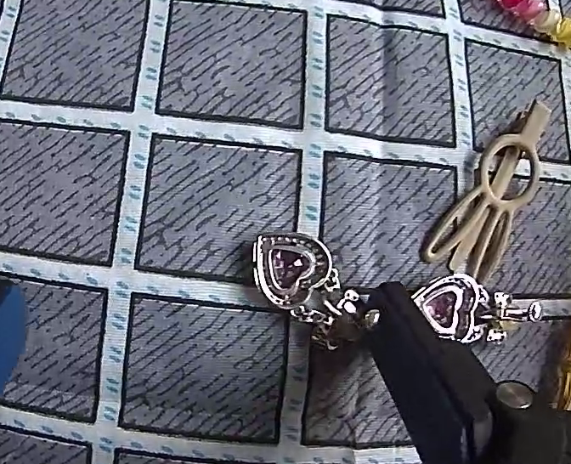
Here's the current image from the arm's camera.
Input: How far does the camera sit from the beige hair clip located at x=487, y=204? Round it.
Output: Approximately 13 centimetres
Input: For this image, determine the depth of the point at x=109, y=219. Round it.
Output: Approximately 12 centimetres
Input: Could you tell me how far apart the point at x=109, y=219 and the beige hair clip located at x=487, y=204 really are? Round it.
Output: Approximately 10 centimetres
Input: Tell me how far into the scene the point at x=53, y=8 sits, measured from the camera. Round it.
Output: Approximately 12 centimetres
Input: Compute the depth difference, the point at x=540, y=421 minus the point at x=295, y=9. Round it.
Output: Approximately -6 centimetres
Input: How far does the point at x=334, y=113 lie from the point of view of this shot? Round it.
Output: Approximately 13 centimetres
